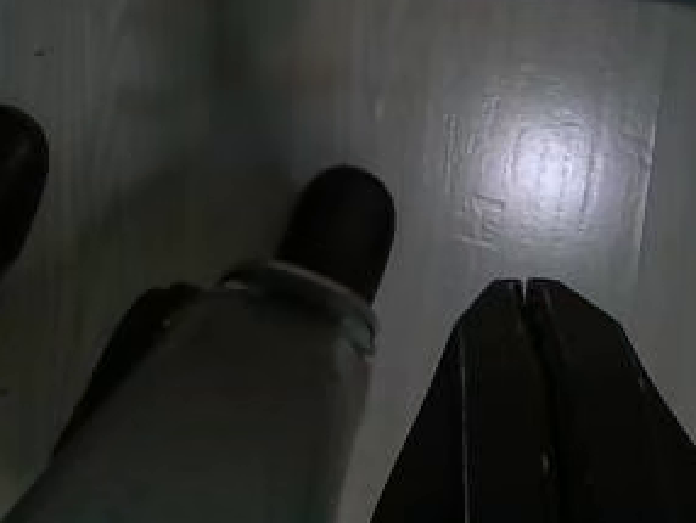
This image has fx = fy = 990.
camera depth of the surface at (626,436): 7.8 centimeters
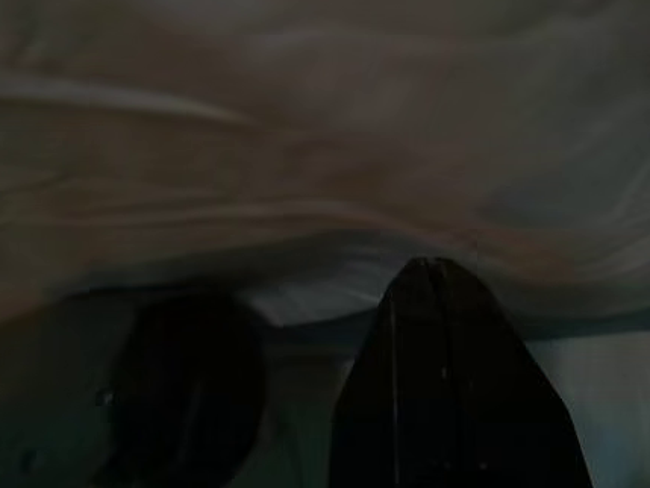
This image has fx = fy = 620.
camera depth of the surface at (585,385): 44.4 centimeters
